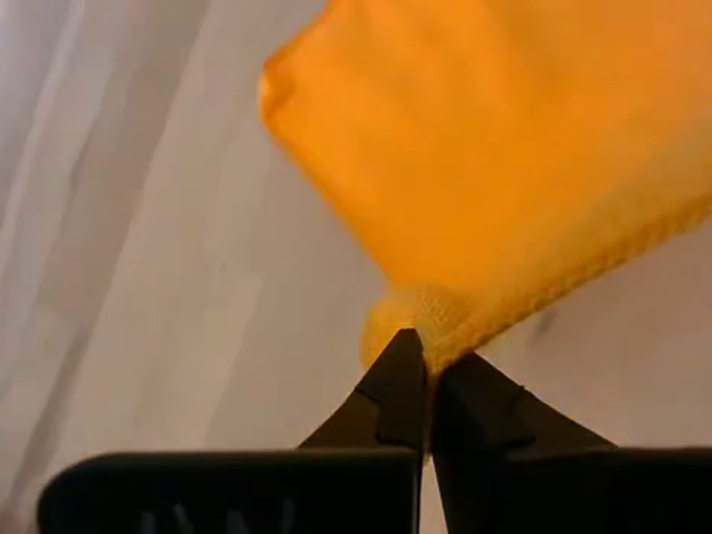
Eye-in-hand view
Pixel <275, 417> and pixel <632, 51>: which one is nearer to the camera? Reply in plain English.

Going with pixel <632, 51>.

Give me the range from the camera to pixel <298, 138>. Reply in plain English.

I'd estimate 25.2 centimeters.

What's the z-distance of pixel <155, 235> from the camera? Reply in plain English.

Somewhere near 28.6 centimeters.

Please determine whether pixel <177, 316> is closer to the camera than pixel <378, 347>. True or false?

False.

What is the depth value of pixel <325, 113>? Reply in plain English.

About 24.6 centimeters from the camera.

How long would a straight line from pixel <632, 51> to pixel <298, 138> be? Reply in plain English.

Best guess: 16.0 centimeters.

